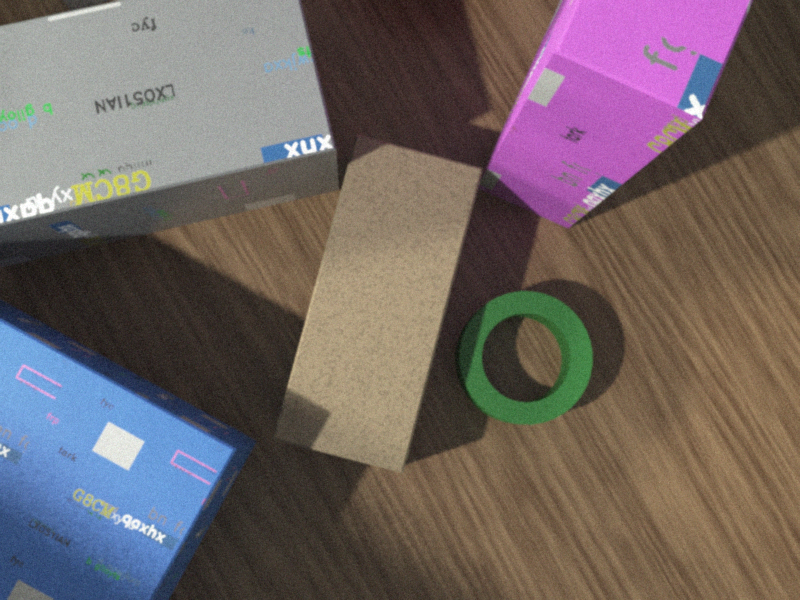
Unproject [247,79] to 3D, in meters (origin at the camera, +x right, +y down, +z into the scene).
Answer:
(-0.048, -0.070, 0.386)

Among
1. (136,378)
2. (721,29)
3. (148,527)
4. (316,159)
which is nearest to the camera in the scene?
(721,29)

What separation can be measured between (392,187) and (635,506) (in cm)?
15.1

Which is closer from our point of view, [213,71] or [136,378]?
[213,71]

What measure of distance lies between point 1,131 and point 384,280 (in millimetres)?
132

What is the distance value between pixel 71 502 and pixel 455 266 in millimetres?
147

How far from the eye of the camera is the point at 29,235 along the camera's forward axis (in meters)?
0.41

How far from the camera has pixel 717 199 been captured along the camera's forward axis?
1.526ft

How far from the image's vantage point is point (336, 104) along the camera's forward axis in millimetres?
463

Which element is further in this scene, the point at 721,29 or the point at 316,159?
the point at 316,159

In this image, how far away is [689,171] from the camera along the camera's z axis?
46.6 cm

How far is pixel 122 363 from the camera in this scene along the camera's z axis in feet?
1.48

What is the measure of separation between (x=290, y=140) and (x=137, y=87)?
5.1 centimetres

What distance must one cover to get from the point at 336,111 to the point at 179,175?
0.319 feet

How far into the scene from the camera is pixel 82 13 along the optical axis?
38.6cm

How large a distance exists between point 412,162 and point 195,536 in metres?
0.14

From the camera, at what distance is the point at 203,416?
1.400ft

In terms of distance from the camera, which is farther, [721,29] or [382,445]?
[382,445]

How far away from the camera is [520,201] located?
452 mm

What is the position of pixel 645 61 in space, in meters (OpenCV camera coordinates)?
(0.057, -0.055, 0.284)

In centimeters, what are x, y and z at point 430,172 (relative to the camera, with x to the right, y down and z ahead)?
(1.0, -4.4, 42.0)

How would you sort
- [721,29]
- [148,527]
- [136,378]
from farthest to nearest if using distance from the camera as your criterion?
[136,378] > [148,527] > [721,29]

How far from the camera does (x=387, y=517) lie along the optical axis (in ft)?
1.48
